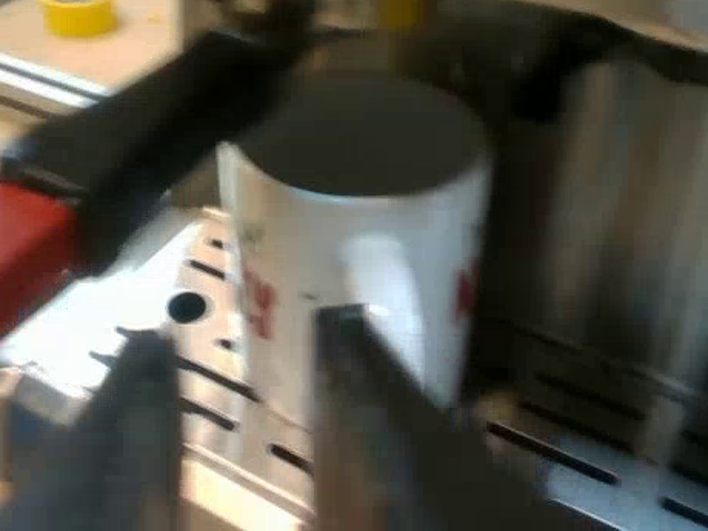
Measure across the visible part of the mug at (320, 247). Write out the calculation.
Real size ≈ 7.9 cm
Opposite edges: (231, 260), (482, 226)
Size in pixels = √((482 - 231)² + (260 - 226)²) = 253 px
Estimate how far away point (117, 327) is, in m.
0.358
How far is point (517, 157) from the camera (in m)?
0.319
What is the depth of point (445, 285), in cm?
28.1
